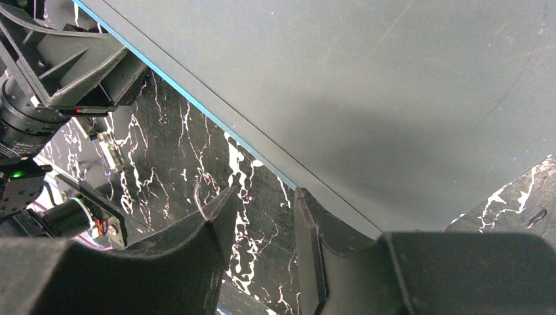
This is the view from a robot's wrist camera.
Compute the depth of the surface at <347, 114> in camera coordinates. 149 millimeters, roughly.
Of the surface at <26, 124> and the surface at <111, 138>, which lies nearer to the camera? The surface at <26, 124> is closer.
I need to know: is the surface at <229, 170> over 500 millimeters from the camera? No
